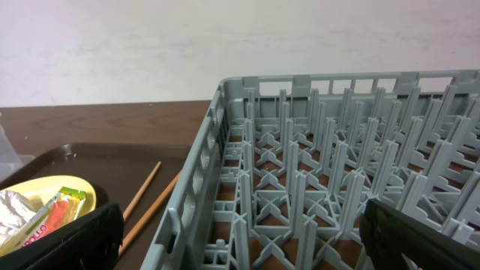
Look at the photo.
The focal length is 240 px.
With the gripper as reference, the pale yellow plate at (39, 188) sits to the left.
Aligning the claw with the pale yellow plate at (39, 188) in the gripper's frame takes 0.29 m left and 0.14 m down.
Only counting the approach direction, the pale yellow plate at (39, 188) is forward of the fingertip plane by 0.21 m.
